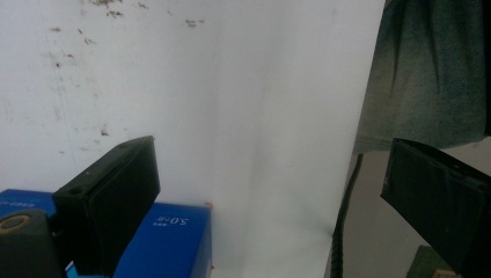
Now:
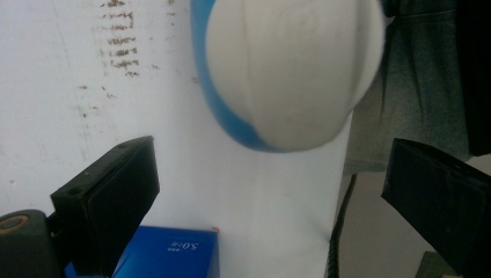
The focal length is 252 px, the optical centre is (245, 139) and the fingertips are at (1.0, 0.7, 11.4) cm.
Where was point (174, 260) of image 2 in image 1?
[161, 237]
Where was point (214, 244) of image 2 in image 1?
[207, 222]
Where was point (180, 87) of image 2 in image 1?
[171, 32]
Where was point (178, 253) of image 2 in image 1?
[166, 228]
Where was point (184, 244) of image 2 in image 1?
[172, 219]
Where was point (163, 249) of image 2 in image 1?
[149, 224]
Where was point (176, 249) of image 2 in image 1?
[163, 224]
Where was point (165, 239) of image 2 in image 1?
[151, 214]
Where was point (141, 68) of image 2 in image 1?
[126, 7]
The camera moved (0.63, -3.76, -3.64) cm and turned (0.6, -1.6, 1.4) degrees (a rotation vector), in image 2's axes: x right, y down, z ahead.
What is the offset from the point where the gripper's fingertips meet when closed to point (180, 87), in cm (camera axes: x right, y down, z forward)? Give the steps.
Same point in image 1: (171, 32)
Lens distortion: small
Corrected for the turn = (171, 32) rotated by (-0.6, 1.6, -1.4) degrees = (176, 38)
Disparity in y = 38 - 87 = -49 px
Pixels from centre = 38 - 139 = -101 px
Depth = (focal length * move down - pixels from centre * move ahead) / disparity = (252 * (-3.76) - (-101) * (-3.64)) / (-49) = (-947.52 - 367.64) / (-49) = -1315.16 / (-49) = 26.8 cm
Right of the camera = (x - centre x) * depth / focal length = (180 - 245) * 26.8 / 252 = -6.9 cm
Down from the camera = (y - centre y) * depth / focal length = (87 - 139) * 26.8 / 252 = -5.5 cm
Offset = (right, down, depth) - fingertips = (-6.9, -5.5, 26.8) - (1.0, 0.7, 11.4) = (-7.9, -6.2, 15.4) cm
Between the fingers? no
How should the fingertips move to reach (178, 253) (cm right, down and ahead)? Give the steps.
Same point in image 1: (166, 228)
Lens distortion: small
Corrected for the turn = (166, 228) rotated by (-0.6, 1.6, -1.4) degrees = (176, 232)
Disparity in y = 232 - 253 = -21 px
Pixels from centre = 232 - 139 = 93 px
Depth = (focal length * move down - pixels from centre * move ahead) / disparity = (252 * (-3.76) - 93 * (-3.64)) / (-21) = (-947.52 - (-338.52)) / (-21) = -609 / (-21) = 29.0 cm
Right of the camera = (x - centre x) * depth / focal length = (178 - 245) * 29.0 / 252 = -7.7 cm
Down from the camera = (y - centre y) * depth / focal length = (253 - 139) * 29.0 / 252 = 13.1 cm
Offset = (right, down, depth) - fingertips = (-7.7, 13.1, 29.0) - (1.0, 0.7, 11.4) = (-8.7, 12.4, 17.6) cm
Between the fingers? no
